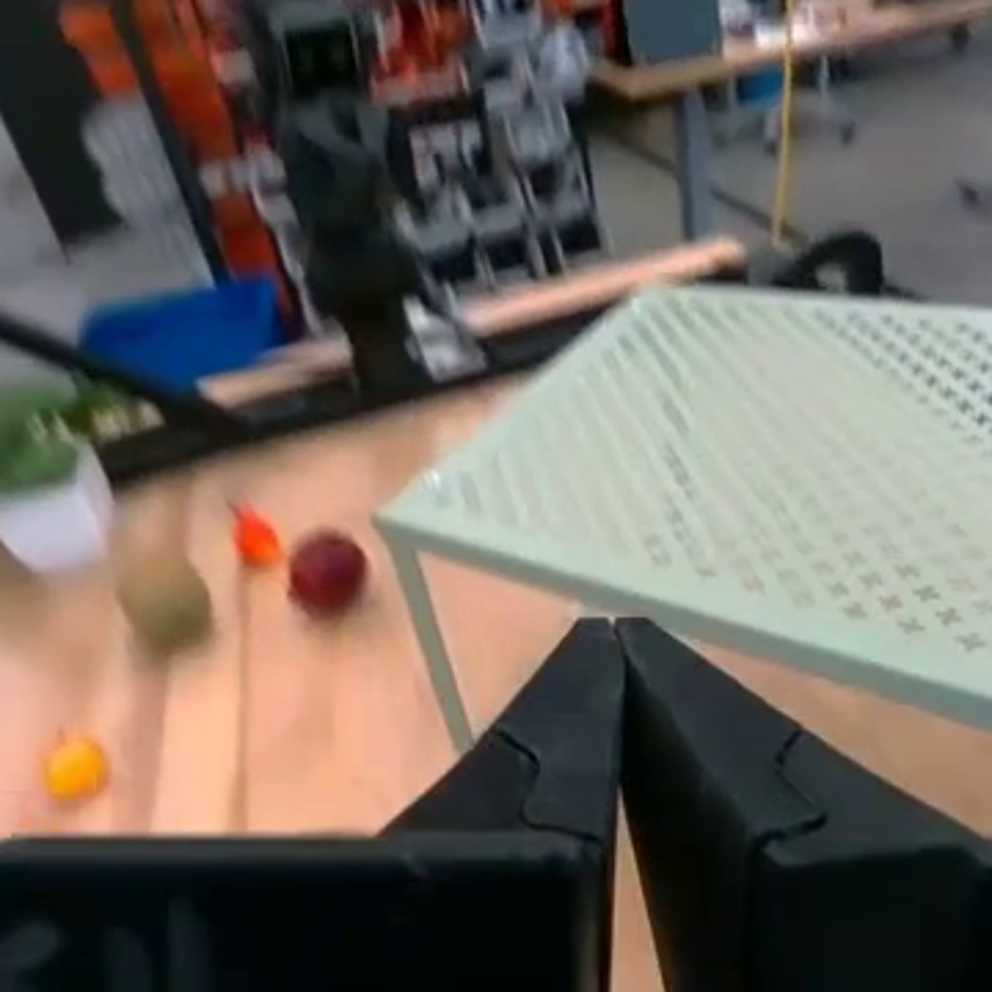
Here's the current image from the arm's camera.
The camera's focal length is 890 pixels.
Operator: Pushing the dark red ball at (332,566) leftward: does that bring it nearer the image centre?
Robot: no
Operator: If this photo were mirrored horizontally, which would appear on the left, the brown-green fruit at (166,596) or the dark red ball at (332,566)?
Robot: the dark red ball
